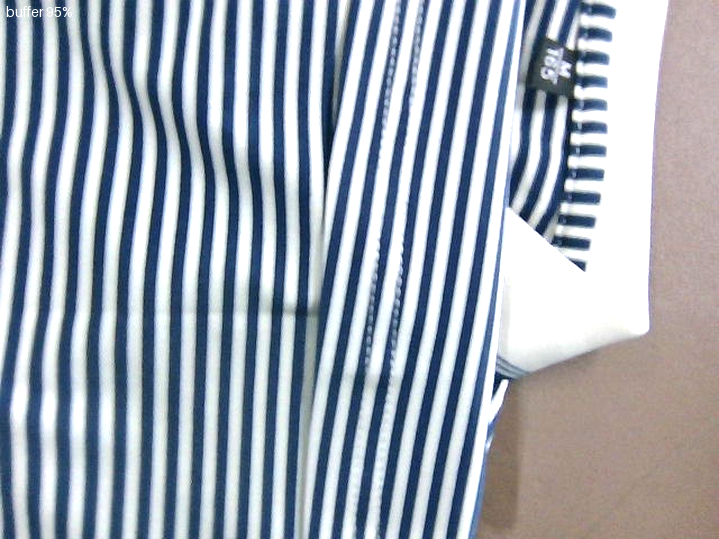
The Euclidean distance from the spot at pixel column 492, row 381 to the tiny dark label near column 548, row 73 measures 87 millimeters.
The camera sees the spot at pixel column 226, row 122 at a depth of 130 millimeters.
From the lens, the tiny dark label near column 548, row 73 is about 146 millimeters away.
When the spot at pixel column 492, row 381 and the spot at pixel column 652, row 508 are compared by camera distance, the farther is the spot at pixel column 652, row 508.
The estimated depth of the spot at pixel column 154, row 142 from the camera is 131 millimeters.
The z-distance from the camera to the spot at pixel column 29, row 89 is 126 millimeters.
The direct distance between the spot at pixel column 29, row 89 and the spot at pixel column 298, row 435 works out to 110 millimeters.
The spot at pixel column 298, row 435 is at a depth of 140 millimeters.
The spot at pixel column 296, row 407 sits 139 millimeters from the camera.
